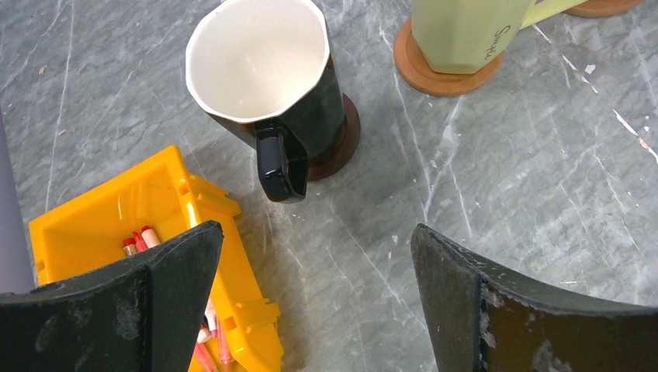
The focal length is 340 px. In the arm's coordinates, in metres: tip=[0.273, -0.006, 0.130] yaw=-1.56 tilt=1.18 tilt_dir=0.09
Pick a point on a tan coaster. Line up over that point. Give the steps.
Tan coaster: at (437, 84)
Going straight down, the gripper lands at: (351, 253)
Offset right in the image ≈ 0.074 m
Offset up in the image ≈ 0.135 m
Image right, in the arm's axes = (cos(yaw), sin(yaw)) = (cos(-1.56), sin(-1.56)) = (0.011, -1.000)
Image up, in the arm's axes = (-sin(yaw), cos(yaw)) = (1.000, 0.011)
Move = offset right * image right + offset up * image up = 0.074 * (0.011, -1.000) + 0.135 * (1.000, 0.011) = (0.136, -0.073) m
New position = tip + move = (0.273, -0.006) + (0.136, -0.073) = (0.409, -0.079) m
Length of the move = sqrt(0.136^2 + (-0.073)^2) = 0.154 m
Lined up before the move (within 0.02 m)? 0.154 >= 0.02, so no
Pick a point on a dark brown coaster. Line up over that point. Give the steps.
Dark brown coaster: at (327, 163)
Going straight down, the gripper lands at: (351, 253)
Offset right in the image ≈ -0.016 m
Offset up in the image ≈ 0.072 m
Image right, in the arm's axes = (cos(yaw), sin(yaw)) = (cos(-1.56), sin(-1.56)) = (0.011, -1.000)
Image up, in the arm's axes = (-sin(yaw), cos(yaw)) = (1.000, 0.011)
Move = offset right * image right + offset up * image up = -0.016 * (0.011, -1.000) + 0.072 * (1.000, 0.011) = (0.072, 0.017) m
New position = tip + move = (0.273, -0.006) + (0.072, 0.017) = (0.345, 0.011) m
Length of the move = sqrt(0.072^2 + 0.017^2) = 0.074 m
Lined up before the move (within 0.02 m)? 0.074 >= 0.02, so no
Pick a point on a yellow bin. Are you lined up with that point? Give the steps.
Yellow bin: at (158, 197)
Going straight down, the gripper lands at: (351, 253)
Offset right in the image ≈ -0.143 m
Offset up in the image ≈ 0.040 m
Image right, in the arm's axes = (cos(yaw), sin(yaw)) = (cos(-1.56), sin(-1.56)) = (0.011, -1.000)
Image up, in the arm's axes = (-sin(yaw), cos(yaw)) = (1.000, 0.011)
Move = offset right * image right + offset up * image up = -0.143 * (0.011, -1.000) + 0.040 * (1.000, 0.011) = (0.038, 0.143) m
New position = tip + move = (0.273, -0.006) + (0.038, 0.143) = (0.311, 0.137) m
Length of the move = sqrt(0.038^2 + 0.143^2) = 0.148 m
Lined up (within 0.02 m)? 0.148 >= 0.02, so no
